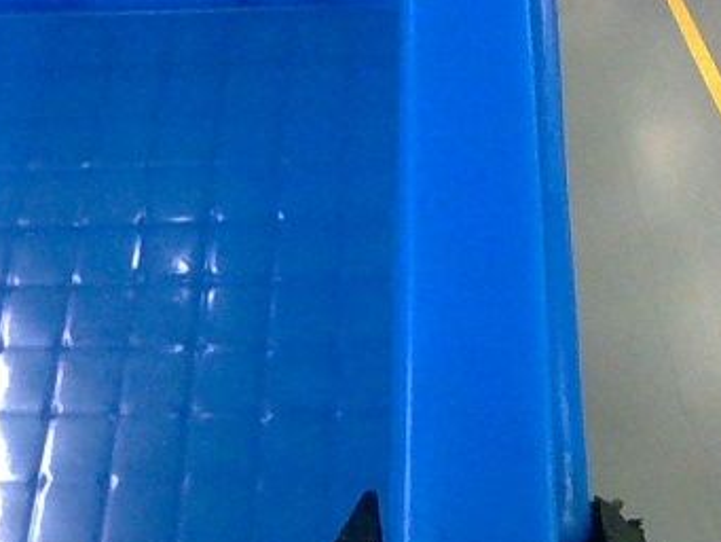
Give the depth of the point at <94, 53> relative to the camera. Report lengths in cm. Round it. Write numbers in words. thirty-one centimetres
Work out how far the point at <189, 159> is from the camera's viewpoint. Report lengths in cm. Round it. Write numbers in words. twenty-nine centimetres
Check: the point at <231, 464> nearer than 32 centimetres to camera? yes
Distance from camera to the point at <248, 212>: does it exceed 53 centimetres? no
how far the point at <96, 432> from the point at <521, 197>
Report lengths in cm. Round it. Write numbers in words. nineteen centimetres
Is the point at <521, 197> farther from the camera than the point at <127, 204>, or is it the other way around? the point at <127, 204>
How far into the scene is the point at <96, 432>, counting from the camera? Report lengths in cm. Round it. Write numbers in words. twenty-four centimetres
